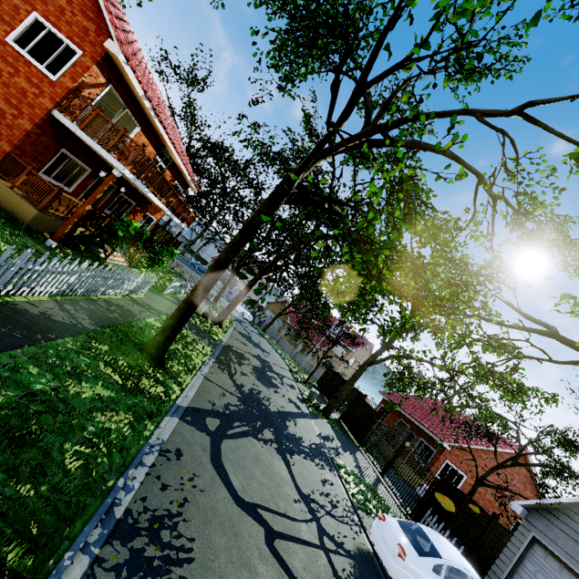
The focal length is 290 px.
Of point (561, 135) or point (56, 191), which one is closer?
point (561, 135)

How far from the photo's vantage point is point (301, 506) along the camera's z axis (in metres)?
7.59

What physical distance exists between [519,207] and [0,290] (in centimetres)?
1271

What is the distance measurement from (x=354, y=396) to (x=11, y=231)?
31525 mm

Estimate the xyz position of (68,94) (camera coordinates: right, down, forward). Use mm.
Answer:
(-7650, -6753, 10073)

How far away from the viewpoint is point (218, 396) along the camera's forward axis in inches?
394

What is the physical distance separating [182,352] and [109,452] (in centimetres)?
641

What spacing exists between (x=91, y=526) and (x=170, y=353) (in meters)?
6.81

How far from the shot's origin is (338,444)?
15987 mm

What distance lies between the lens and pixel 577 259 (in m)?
11.2

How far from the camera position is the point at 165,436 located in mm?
6161

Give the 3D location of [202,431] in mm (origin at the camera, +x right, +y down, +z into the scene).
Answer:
(-2183, 3574, 7327)

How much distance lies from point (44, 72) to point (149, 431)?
1228 centimetres

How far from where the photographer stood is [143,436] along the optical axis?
5664 millimetres

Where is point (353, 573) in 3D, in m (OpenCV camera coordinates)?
(1.45, 6.49, 6.67)

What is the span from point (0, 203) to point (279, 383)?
52.1ft

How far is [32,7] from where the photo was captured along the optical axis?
389 inches

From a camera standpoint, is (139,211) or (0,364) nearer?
(0,364)

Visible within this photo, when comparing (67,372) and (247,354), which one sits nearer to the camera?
(67,372)

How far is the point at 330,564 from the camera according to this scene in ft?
20.8

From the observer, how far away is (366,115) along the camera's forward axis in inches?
399

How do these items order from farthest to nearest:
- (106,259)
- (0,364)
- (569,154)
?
(106,259) > (0,364) > (569,154)

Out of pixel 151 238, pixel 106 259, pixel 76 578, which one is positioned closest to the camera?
pixel 76 578
